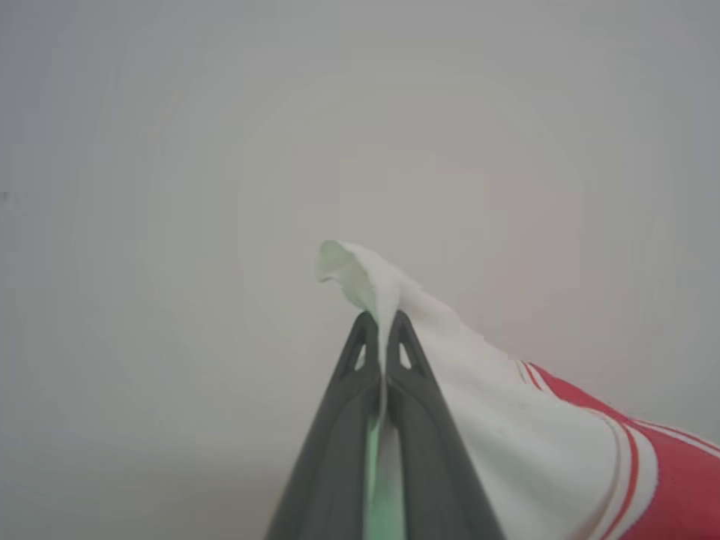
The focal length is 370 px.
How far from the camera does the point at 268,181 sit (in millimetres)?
295

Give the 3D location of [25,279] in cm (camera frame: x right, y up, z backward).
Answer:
(-24.3, -0.7, -27.5)

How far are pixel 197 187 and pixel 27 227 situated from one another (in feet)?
0.402

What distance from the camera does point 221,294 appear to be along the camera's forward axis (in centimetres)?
29.3

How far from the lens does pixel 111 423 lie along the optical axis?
0.937ft

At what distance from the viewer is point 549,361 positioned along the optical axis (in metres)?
0.362

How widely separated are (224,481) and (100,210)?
23.0cm

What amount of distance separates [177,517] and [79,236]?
0.231 metres

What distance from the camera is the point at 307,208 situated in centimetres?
30.2

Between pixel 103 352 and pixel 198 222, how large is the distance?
0.382 ft

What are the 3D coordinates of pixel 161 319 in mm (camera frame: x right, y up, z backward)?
(-147, -36, -284)

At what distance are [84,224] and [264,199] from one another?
13.0 cm

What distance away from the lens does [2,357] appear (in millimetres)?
279

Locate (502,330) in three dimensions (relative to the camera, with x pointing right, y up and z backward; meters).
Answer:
(0.137, -0.058, -0.349)

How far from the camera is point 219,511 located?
0.304m

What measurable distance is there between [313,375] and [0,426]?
23.2 cm

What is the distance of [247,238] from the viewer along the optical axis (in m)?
0.296

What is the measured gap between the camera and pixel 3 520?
283mm
